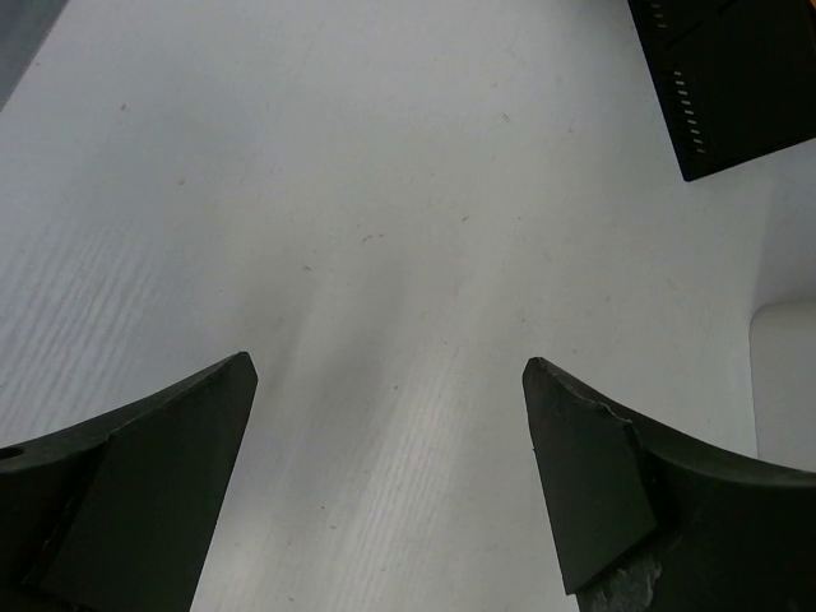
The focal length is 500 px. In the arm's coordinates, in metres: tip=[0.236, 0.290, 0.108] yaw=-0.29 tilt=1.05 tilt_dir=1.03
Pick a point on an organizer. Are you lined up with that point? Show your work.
Organizer: at (733, 75)
Where the gripper would land if it went straight down: (317, 367)
Error right in the image ≈ 0.218 m
Error up in the image ≈ 0.166 m
Image right, in the arm's axes = (cos(yaw), sin(yaw)) = (cos(-0.29), sin(-0.29)) = (0.958, -0.286)
Image up, in the arm's axes = (-sin(yaw), cos(yaw)) = (0.286, 0.958)
Move = error right × image right + error up × image up = 0.218 × (0.958, -0.286) + 0.166 × (0.286, 0.958) = (0.256, 0.097) m
New position = tip + move = (0.236, 0.290) + (0.256, 0.097) = (0.492, 0.387) m
Distance to move = √(0.256² + 0.097²) = 0.274 m
Lined up (within 0.02 m)? 0.274 ≥ 0.02, so no
